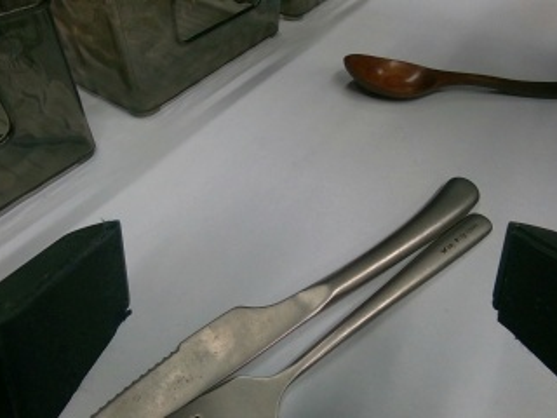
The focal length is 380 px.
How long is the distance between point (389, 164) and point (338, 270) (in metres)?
0.08

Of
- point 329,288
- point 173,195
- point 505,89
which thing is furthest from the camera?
point 505,89

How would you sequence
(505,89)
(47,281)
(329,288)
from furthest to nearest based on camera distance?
(505,89) > (329,288) > (47,281)

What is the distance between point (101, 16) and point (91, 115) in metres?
0.06

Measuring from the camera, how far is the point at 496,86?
260 mm

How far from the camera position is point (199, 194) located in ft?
0.62

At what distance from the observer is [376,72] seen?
245mm

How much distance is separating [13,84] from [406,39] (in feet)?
0.92

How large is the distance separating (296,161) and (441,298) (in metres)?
0.10

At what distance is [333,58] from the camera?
28.3 cm

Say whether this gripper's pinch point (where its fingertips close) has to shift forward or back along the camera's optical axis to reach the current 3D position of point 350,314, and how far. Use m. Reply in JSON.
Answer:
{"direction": "forward", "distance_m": 0.037}

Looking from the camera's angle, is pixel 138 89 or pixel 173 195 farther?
pixel 138 89

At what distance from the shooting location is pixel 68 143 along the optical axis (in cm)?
18.6

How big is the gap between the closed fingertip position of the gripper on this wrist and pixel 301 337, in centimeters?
5.1

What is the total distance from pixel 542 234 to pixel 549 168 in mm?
179

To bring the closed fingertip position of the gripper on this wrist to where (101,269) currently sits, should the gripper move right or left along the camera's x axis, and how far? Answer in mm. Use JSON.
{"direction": "left", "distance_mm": 44}

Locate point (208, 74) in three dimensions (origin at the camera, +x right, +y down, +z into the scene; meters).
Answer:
(-0.047, -0.090, 0.252)

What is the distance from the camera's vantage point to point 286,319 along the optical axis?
0.15 meters

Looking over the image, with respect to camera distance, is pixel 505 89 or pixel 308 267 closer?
pixel 308 267

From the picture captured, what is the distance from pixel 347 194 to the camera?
0.638 ft

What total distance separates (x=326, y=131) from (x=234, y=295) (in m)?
0.12

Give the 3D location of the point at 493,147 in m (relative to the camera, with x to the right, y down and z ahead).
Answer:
(0.130, -0.037, 0.228)

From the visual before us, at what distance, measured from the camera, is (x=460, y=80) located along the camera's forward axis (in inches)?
10.05

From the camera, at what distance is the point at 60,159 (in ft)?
0.61

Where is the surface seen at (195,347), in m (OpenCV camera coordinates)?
(-0.030, 0.051, 0.138)

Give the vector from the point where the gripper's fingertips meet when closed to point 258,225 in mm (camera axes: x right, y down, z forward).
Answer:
(-19, 0, 64)

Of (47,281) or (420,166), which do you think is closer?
(47,281)
